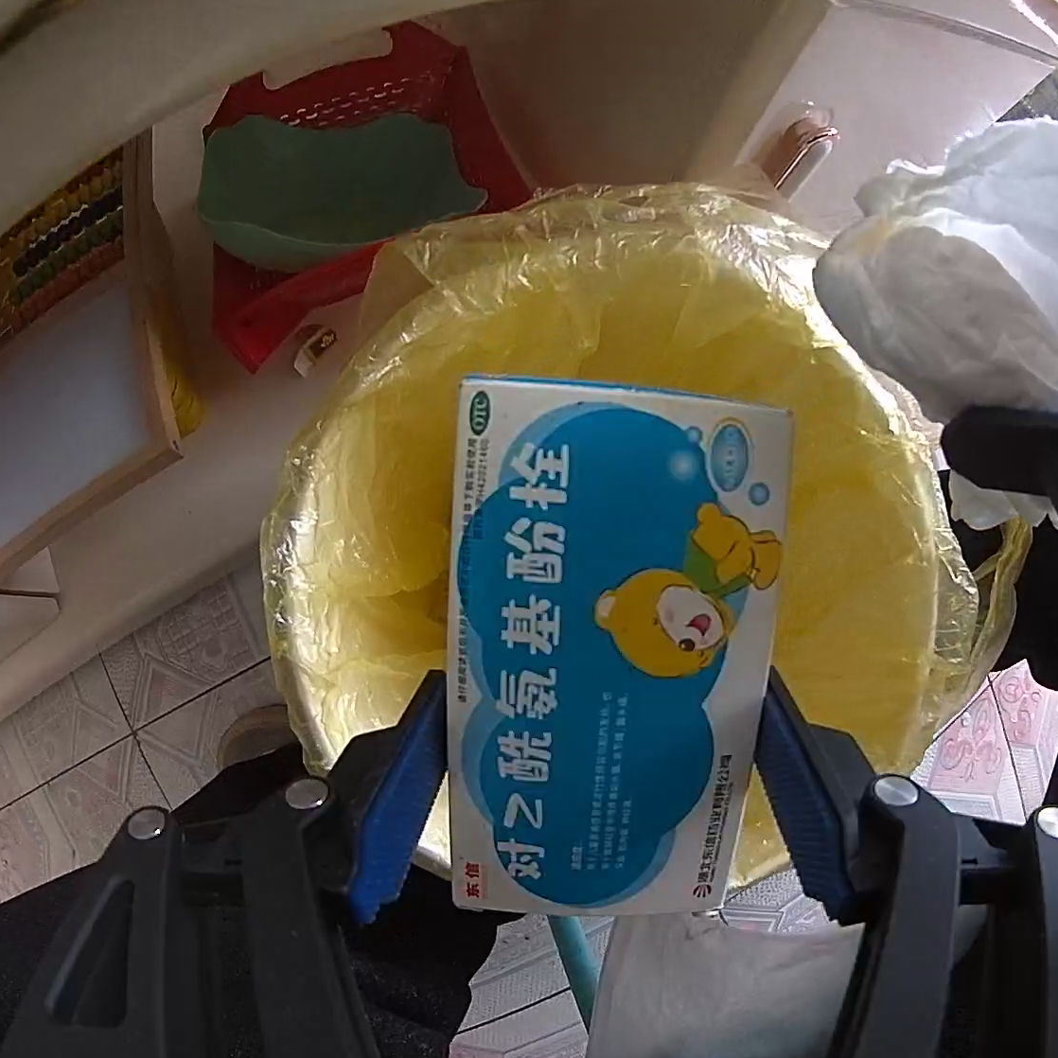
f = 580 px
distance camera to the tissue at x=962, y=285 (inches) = 2.7
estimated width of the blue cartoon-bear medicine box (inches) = 2.3
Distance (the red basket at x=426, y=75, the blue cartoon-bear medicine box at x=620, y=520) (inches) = 17.0
